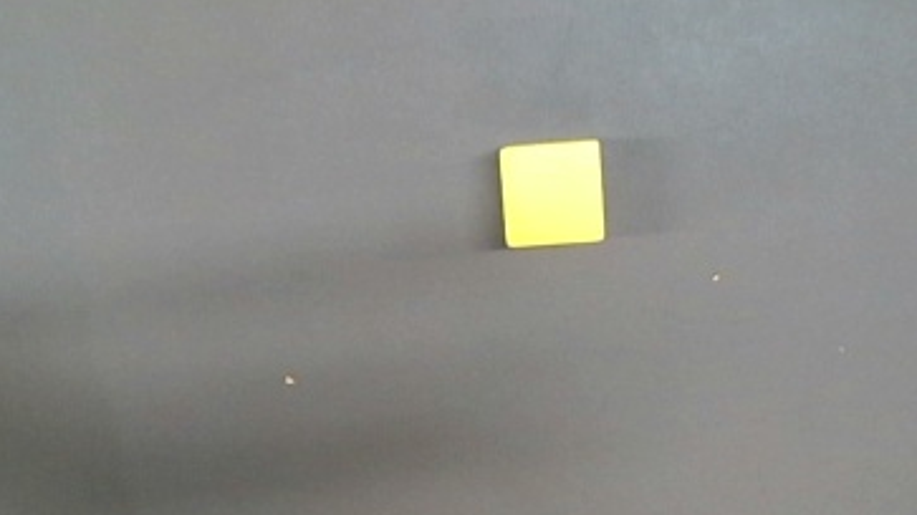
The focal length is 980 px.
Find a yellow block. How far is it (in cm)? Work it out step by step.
Position in the image: (551, 180)
Endpoints: (549, 142), (556, 243)
Size in the image = √((556 - 549)² + (243 - 142)²) = 101 px
Actual size ≈ 5.0 cm
Depth = focal length · actual size / size in the image = 980 · 5.0 / 101 = 48.5 cm
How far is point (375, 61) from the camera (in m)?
0.510
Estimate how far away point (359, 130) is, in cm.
51.9
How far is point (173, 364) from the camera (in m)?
0.558
